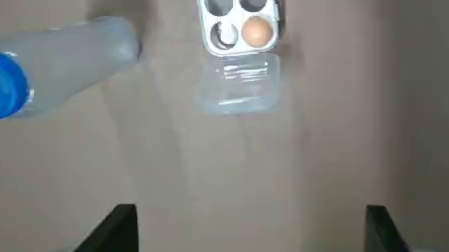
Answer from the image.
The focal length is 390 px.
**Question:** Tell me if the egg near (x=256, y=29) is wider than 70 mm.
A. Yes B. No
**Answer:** B.

